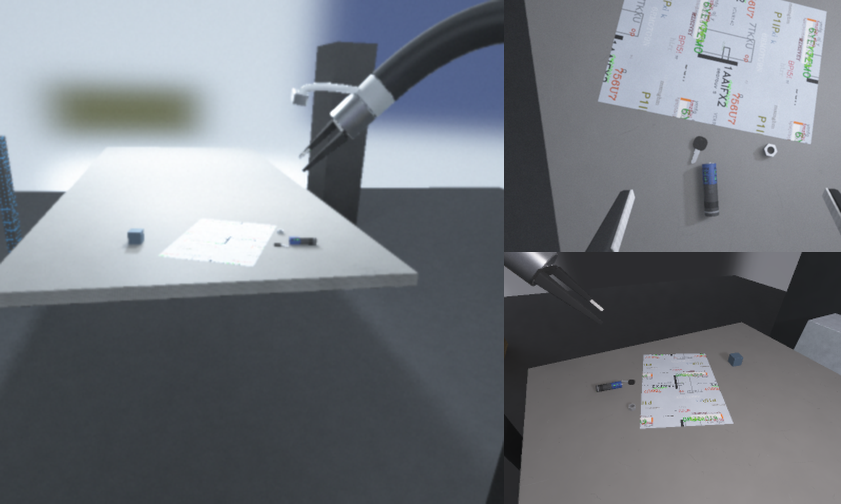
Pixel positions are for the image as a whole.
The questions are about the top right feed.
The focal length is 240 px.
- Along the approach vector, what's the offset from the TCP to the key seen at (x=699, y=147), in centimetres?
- 16.1 centimetres
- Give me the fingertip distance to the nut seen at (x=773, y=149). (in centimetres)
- 21.5 centimetres
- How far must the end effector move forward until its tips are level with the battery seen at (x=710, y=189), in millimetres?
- 114 millimetres
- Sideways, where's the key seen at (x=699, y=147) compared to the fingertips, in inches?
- Left 0.9 inches
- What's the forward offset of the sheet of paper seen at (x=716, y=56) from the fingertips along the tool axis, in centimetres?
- 25.5 centimetres
